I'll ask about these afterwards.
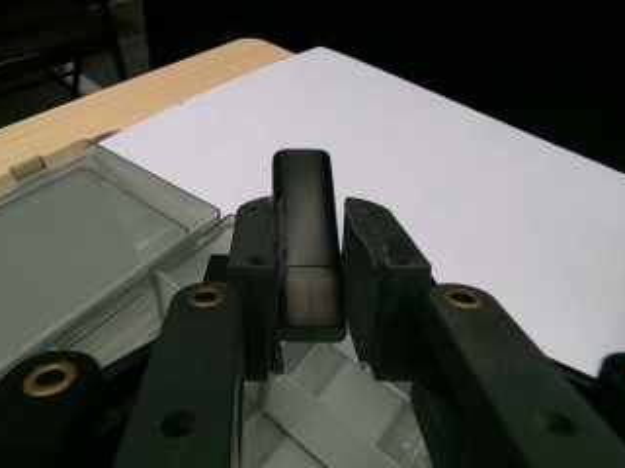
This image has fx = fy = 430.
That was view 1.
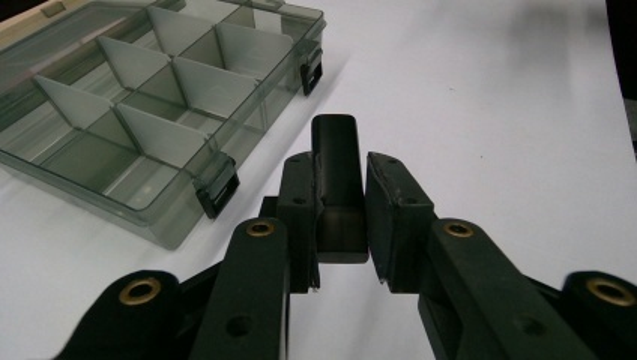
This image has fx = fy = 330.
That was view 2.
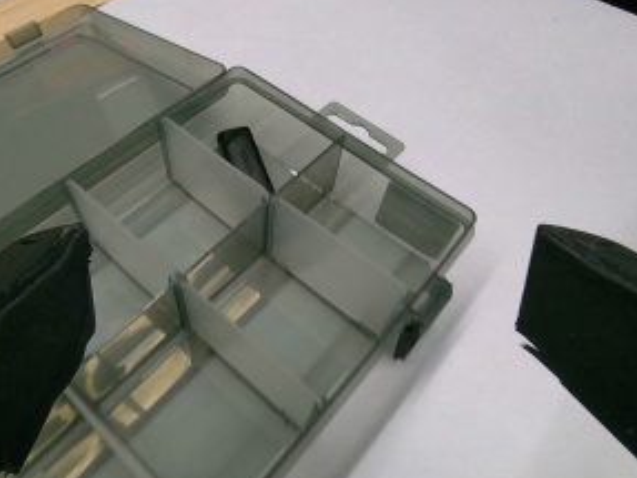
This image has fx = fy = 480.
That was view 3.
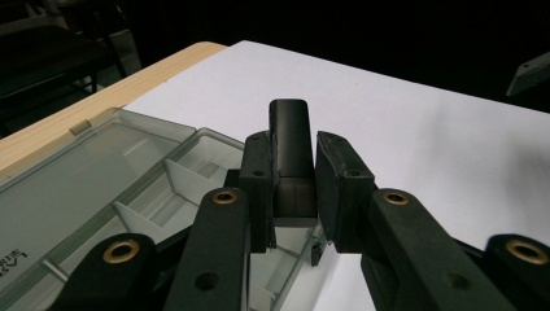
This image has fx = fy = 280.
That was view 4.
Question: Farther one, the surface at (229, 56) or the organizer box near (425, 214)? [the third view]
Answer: the surface at (229, 56)

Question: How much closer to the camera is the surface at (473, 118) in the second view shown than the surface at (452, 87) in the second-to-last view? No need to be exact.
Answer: 6 centimetres

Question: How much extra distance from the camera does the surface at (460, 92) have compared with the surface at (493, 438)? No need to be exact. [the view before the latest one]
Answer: about 11 centimetres

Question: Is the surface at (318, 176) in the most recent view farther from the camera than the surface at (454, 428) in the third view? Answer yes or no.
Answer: no

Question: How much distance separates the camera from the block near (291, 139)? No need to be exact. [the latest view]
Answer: about 10 centimetres

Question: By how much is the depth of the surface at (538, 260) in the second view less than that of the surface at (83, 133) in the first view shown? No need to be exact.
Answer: 15 centimetres

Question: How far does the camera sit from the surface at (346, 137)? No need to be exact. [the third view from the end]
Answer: about 11 centimetres

